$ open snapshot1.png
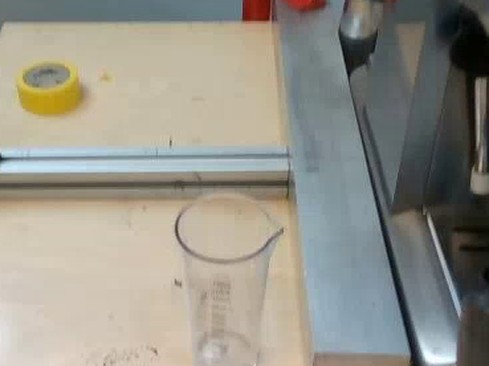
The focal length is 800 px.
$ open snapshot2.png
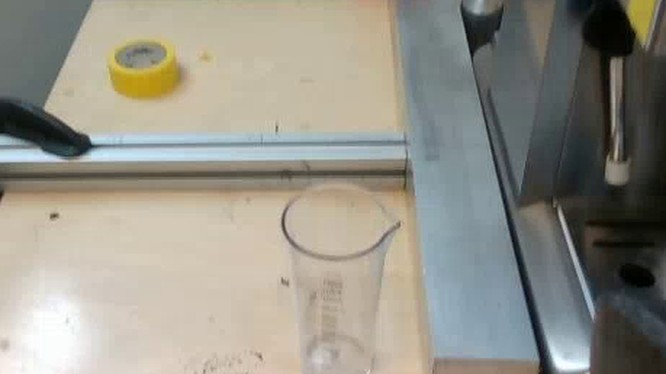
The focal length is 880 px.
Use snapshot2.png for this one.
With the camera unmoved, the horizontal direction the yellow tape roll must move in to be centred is right.
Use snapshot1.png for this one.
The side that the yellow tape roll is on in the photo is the left.
